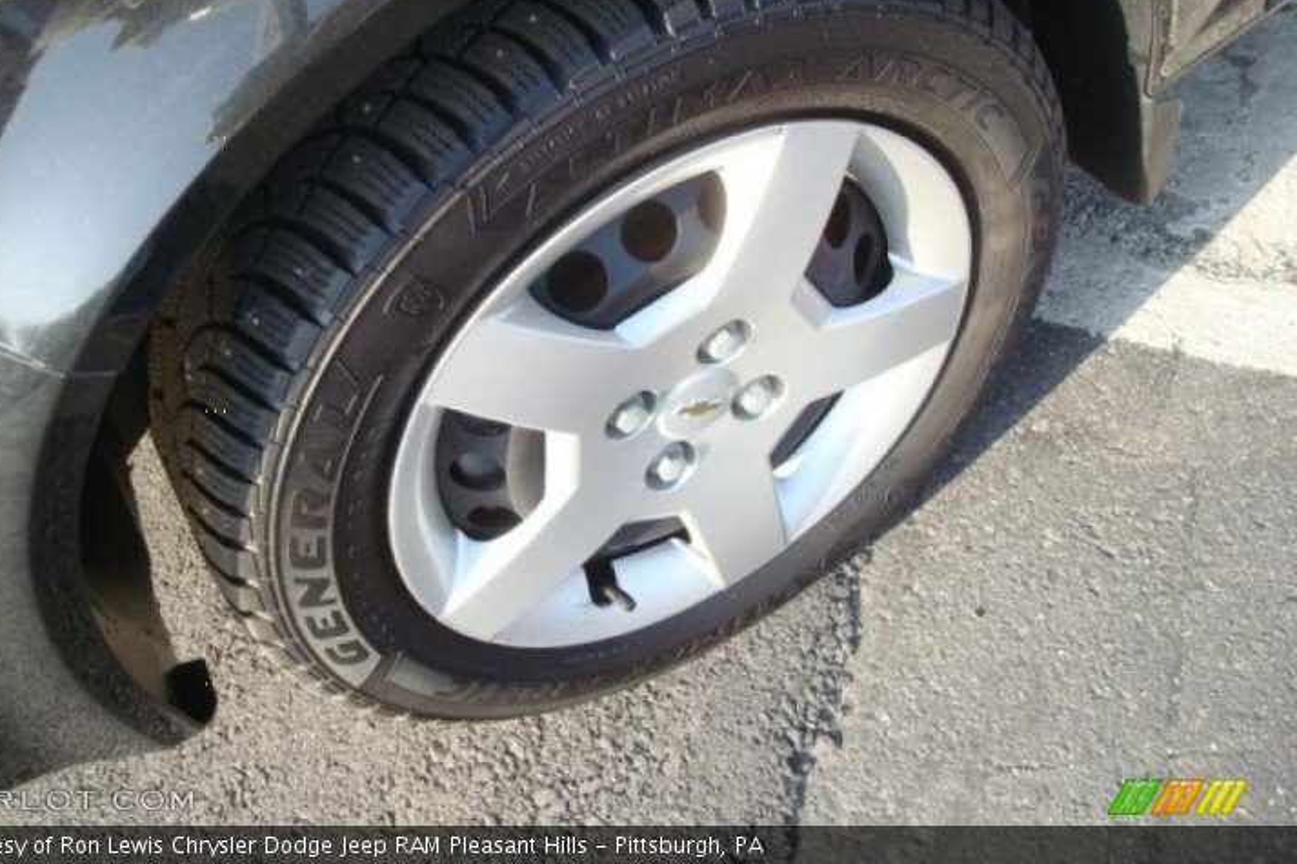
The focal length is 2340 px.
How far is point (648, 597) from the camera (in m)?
1.56
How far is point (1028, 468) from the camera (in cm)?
177.1
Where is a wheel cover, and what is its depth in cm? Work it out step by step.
Position in the image: (683, 393)
Edge pixels: (426, 606), (950, 180)
Apparent span = sqrt((950 - 426)**2 + (606 - 180)**2) = 675 px
Actual span ~ 41.7 cm
Depth = focal length * actual span / apparent span = 2340 * 41.7 / 675 = 144.6 cm
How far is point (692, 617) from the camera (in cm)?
159.4
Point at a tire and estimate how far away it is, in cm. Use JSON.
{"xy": [501, 188], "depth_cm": 125.7}
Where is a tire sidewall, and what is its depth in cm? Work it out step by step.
Position in the image: (517, 217)
Edge pixels: (282, 610), (1008, 48)
Apparent span = sqrt((1008 - 282)**2 + (610 - 48)**2) = 918 px
Actual span ~ 53.0 cm
Depth = focal length * actual span / apparent span = 2340 * 53.0 / 918 = 135.1 cm
